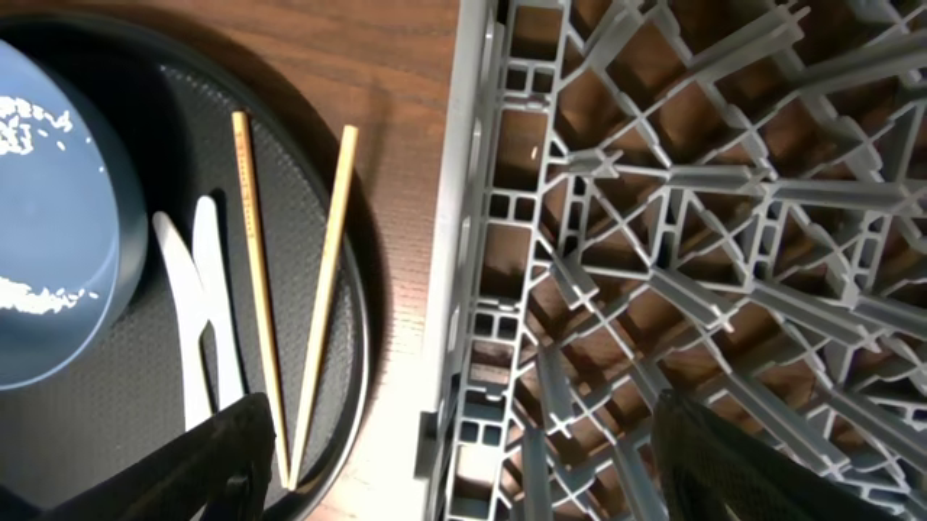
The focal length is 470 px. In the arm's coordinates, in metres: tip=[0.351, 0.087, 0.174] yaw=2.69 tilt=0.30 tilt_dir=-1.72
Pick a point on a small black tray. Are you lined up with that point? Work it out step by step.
Small black tray: pixel (94, 417)
Where the gripper would land: (490, 277)
Error right in the picture ≈ -0.268 m
Error up in the picture ≈ -0.105 m
Picture right, in the arm's axes = (cos(yaw), sin(yaw)) = (cos(2.69), sin(2.69)) = (-0.900, 0.436)
Picture up, in the arm's axes = (-sin(yaw), cos(yaw)) = (-0.436, -0.900)
Move = error right × picture right + error up × picture up = -0.268 × (-0.900, 0.436) + (-0.105) × (-0.436, -0.900) = (0.287, -0.022) m
Goal = tip + move = (0.351, 0.087) + (0.287, -0.022) = (0.638, 0.065) m
Length of the move = √(0.287² + (-0.022)²) = 0.288 m
Lined up (within 0.02 m)? 0.288 ≥ 0.02, so no
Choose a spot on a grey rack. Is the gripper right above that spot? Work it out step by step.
Grey rack: pixel (879, 201)
Where the gripper would land: (490, 277)
Error right in the picture ≈ 0.184 m
Error up in the picture ≈ 0.045 m
Picture right, in the arm's axes = (cos(yaw), sin(yaw)) = (cos(2.69), sin(2.69)) = (-0.900, 0.436)
Picture up, in the arm's axes = (-sin(yaw), cos(yaw)) = (-0.436, -0.900)
Move = error right × picture right + error up × picture up = 0.184 × (-0.900, 0.436) + 0.045 × (-0.436, -0.900) = (-0.185, 0.040) m
Goal = tip + move = (0.351, 0.087) + (-0.185, 0.040) = (0.166, 0.127) m
Length of the move = √((-0.185)² + 0.040²) = 0.189 m
Lined up (within 0.02 m)? 0.189 ≥ 0.02, so no
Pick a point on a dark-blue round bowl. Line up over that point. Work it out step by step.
Dark-blue round bowl: pixel (73, 203)
Where the gripper would land: (490, 277)
Error right in the picture ≈ -0.258 m
Error up in the picture ≈ 0.041 m
Picture right, in the arm's axes = (cos(yaw), sin(yaw)) = (cos(2.69), sin(2.69)) = (-0.900, 0.436)
Picture up, in the arm's axes = (-sin(yaw), cos(yaw)) = (-0.436, -0.900)
Move = error right × picture right + error up × picture up = -0.258 × (-0.900, 0.436) + 0.041 × (-0.436, -0.900) = (0.214, -0.149) m
Goal = tip + move = (0.351, 0.087) + (0.214, -0.149) = (0.565, -0.062) m
Length of the move = √(0.214² + (-0.149)²) = 0.261 m
Lined up already (within 0.02 m)? 0.261 ≥ 0.02, so no
